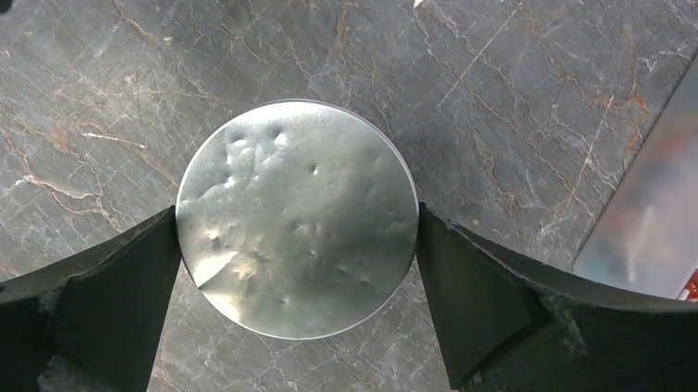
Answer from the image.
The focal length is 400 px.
How wide does the hand have to open to take the metal lid at <296, 210>? I need it in cm. A rough figure will do. Don't use digits. Eight centimetres
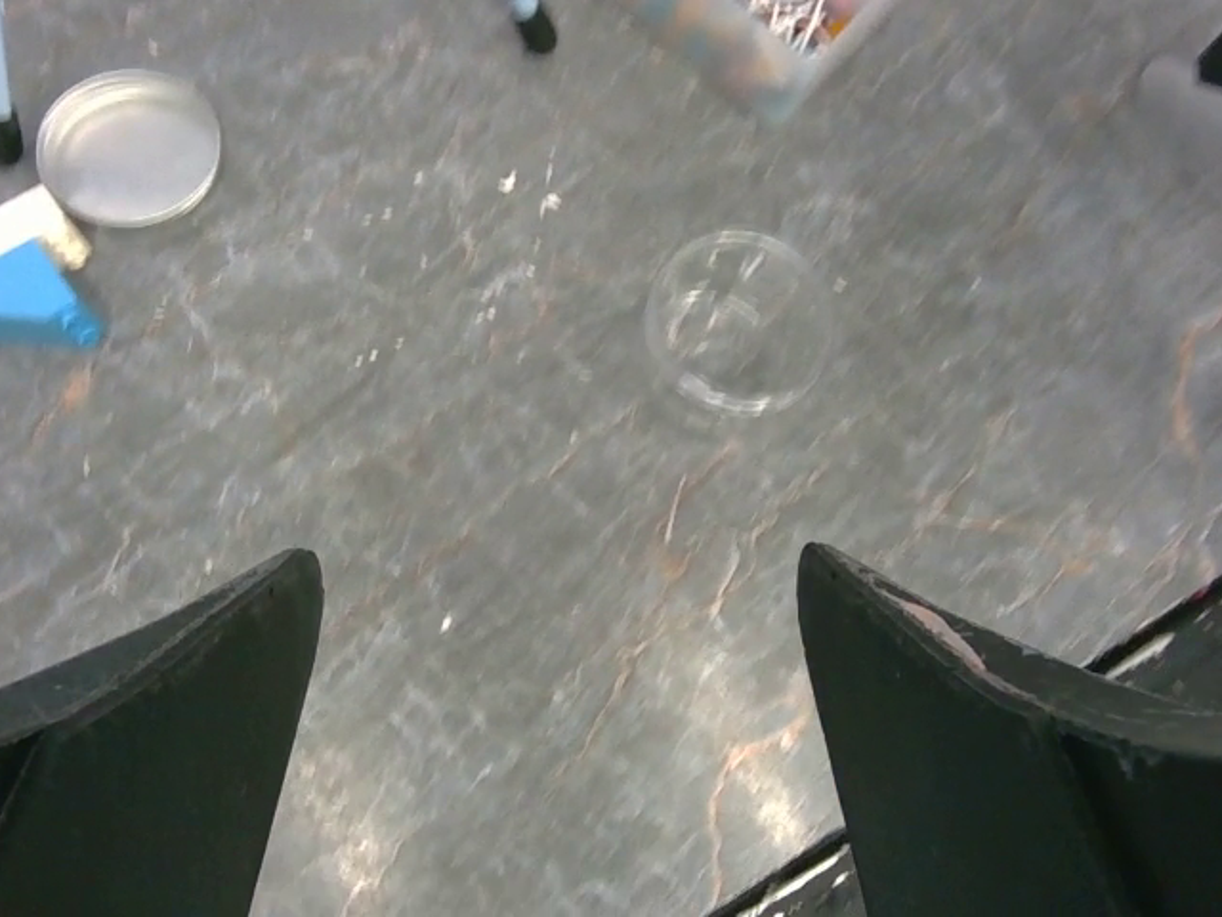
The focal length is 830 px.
How wide does the hand have to open to take the round metal lid at <128, 138>? I need it in cm. A rough figure will do. Don't use digits. Eight centimetres
